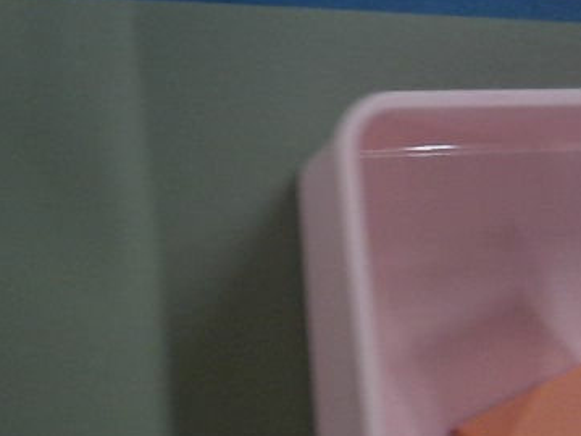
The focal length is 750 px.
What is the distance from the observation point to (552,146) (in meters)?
0.31

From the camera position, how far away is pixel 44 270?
0.910ft

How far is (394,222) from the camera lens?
302 mm

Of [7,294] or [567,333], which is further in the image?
[567,333]

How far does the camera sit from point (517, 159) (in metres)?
0.31

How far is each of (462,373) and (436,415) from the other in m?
0.02

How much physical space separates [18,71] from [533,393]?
0.783 feet

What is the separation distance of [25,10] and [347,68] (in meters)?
0.12

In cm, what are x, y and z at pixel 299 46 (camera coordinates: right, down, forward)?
(0.3, -6.6, 29.4)

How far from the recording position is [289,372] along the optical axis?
0.29 metres

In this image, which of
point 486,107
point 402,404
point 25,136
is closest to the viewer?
point 486,107

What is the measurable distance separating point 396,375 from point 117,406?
0.368ft

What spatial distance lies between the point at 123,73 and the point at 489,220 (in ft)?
0.51

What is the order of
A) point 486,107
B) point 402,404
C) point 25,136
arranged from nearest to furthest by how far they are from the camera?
point 486,107 → point 25,136 → point 402,404

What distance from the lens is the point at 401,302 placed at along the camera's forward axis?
303 millimetres

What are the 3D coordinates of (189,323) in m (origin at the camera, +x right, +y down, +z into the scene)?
(-0.039, 0.041, 0.287)

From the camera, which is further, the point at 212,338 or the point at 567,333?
the point at 567,333

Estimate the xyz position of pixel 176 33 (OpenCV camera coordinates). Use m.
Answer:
(-0.043, -0.070, 0.284)

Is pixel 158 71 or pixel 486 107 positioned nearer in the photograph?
pixel 486 107

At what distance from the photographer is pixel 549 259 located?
31.4 cm

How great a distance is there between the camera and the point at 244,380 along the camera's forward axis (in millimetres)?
292

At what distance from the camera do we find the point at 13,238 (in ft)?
0.90

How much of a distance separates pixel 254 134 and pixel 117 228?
64mm
